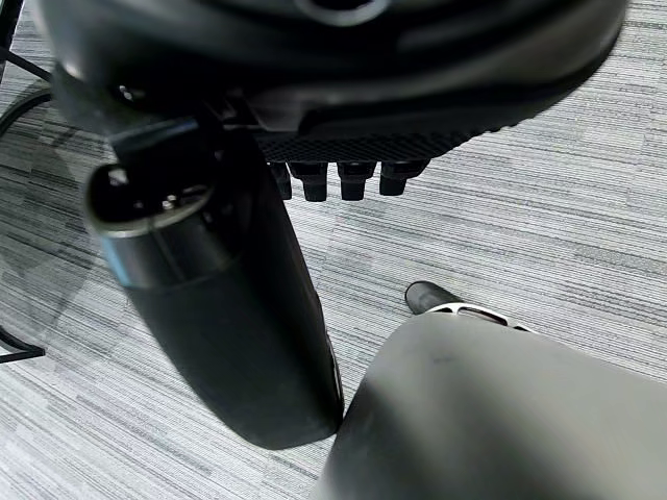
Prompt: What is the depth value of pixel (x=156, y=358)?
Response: 74.4 centimetres

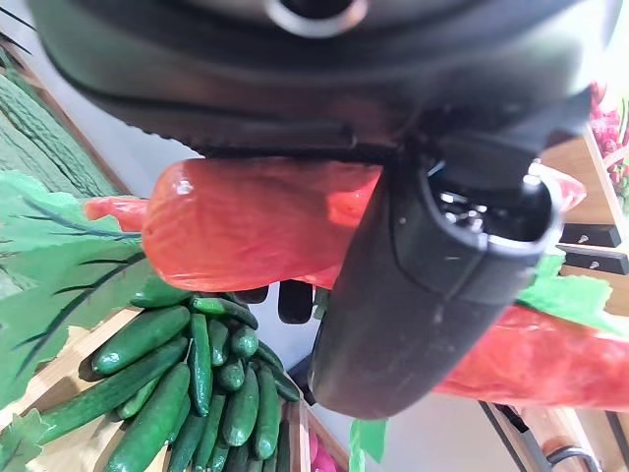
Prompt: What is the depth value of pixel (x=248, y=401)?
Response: 49.4 centimetres

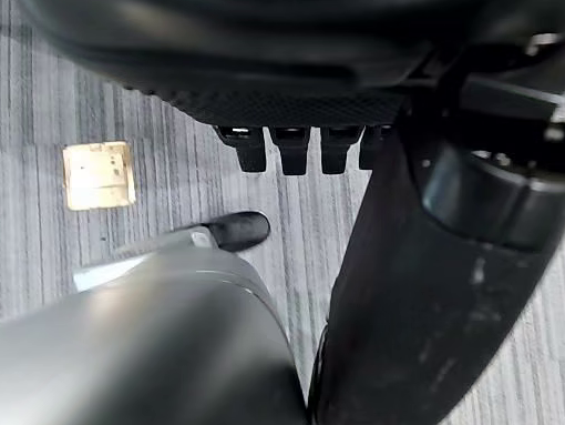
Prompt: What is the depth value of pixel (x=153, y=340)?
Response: 8.8 centimetres

